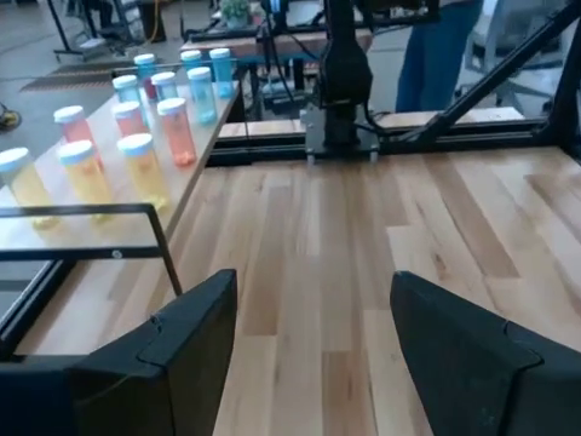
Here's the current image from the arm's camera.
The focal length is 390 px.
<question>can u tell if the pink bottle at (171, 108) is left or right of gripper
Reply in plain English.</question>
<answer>With the gripper as reference, the pink bottle at (171, 108) sits to the left.</answer>
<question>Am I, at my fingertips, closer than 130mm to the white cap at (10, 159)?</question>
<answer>No.</answer>
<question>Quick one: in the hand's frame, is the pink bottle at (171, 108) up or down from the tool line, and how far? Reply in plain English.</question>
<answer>The up/down move of the end effector in its own frame that lines it up with the pink bottle at (171, 108) is 31mm up.</answer>
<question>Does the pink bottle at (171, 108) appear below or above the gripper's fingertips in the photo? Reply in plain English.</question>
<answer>In the photo, the pink bottle at (171, 108) is above the gripper's fingertips.</answer>
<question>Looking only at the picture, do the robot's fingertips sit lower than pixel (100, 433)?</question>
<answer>No.</answer>
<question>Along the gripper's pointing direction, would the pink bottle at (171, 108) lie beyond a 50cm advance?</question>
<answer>No.</answer>
